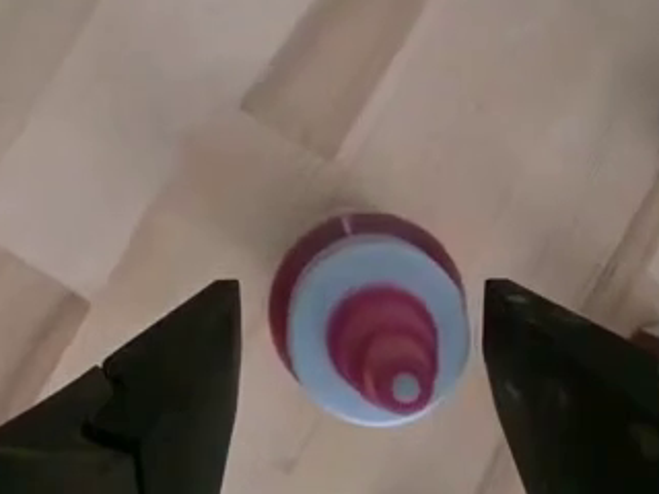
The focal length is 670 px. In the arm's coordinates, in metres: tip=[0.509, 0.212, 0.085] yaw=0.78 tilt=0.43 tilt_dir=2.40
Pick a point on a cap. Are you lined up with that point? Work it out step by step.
Cap: at (371, 320)
Spot straight below the gripper: (373, 307)
Offset right in the image: about -0.002 m
Offset up in the image: about 0.001 m
Image right, in the arm's axes = (cos(yaw), sin(yaw)) = (cos(0.78), sin(0.78)) = (0.711, 0.703)
Image up, in the arm's axes = (-sin(yaw), cos(yaw)) = (-0.703, 0.711)
Move = offset right * image right + offset up * image up = -0.002 * (0.711, 0.703) + 0.001 * (-0.703, 0.711) = (-0.002, -0.001) m
Target = tip + move = (0.509, 0.212) + (-0.002, -0.001) = (0.507, 0.211) m
Length of the move = sqrt((-0.002)^2 + (-0.001)^2) = 0.002 m
Lined up (within 0.02 m)? 0.002 < 0.02, so yes
